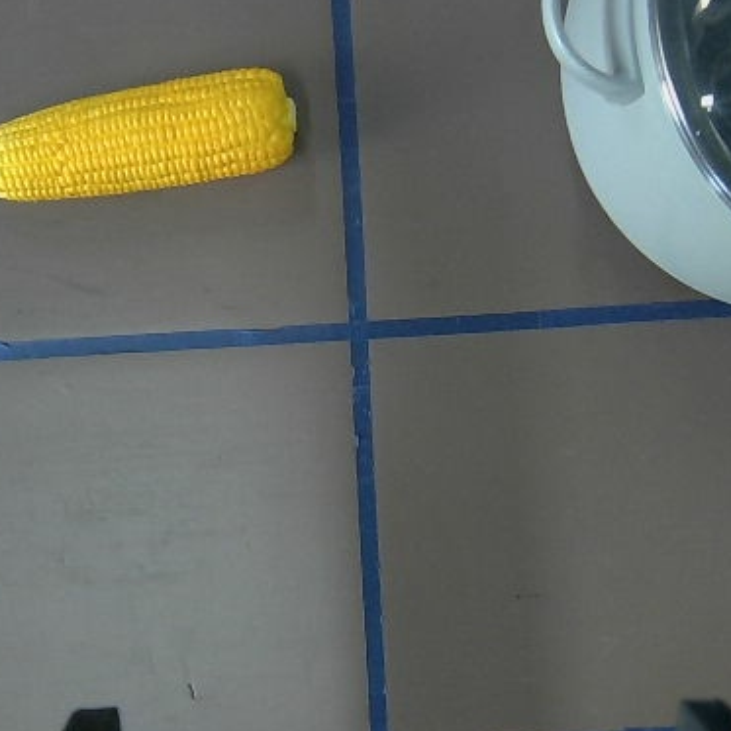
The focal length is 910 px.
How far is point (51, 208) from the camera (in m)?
0.481
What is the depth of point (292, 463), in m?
0.493
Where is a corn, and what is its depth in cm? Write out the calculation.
Position in the image: (212, 126)
Endpoints: (105, 95), (122, 192)
Size in the image = √((122 - 105)² + (192 - 95)²) = 98 px
Actual size ≈ 4.6 cm
Distance from the camera = focal length · actual size / size in the image = 910 · 4.6 / 98 = 42.7 cm
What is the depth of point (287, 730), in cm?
50.6
